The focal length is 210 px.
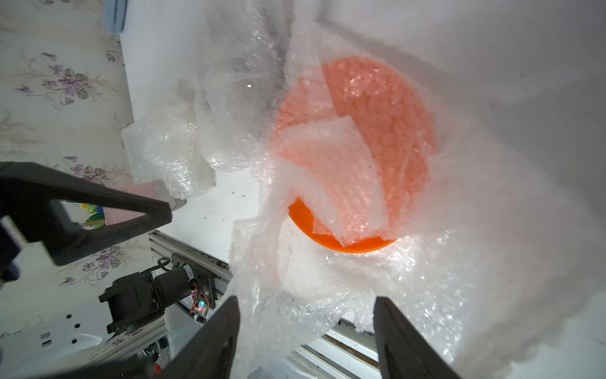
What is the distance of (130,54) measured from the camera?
20.83 inches

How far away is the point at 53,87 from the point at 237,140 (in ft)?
2.104

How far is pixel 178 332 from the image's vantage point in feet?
2.031

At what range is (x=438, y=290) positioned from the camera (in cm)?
16.5

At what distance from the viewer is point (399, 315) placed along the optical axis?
8.1 cm

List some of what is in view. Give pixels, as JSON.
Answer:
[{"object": "bright orange dinner plate", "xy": [307, 226]}]

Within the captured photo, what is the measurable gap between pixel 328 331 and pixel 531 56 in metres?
0.270

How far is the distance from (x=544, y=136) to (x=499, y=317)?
0.366ft

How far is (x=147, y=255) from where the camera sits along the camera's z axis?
0.670m

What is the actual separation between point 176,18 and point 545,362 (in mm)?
560

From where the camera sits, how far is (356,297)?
21.4 cm

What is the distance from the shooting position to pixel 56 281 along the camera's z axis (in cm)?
53.2

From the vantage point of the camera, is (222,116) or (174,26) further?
(174,26)

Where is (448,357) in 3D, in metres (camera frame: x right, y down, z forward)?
(0.116, 0.125, 0.168)

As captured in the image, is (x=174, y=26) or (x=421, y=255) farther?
(x=174, y=26)

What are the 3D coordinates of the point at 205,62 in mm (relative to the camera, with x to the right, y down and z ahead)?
(-109, -132, 238)

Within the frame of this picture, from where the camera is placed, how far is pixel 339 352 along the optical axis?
237mm
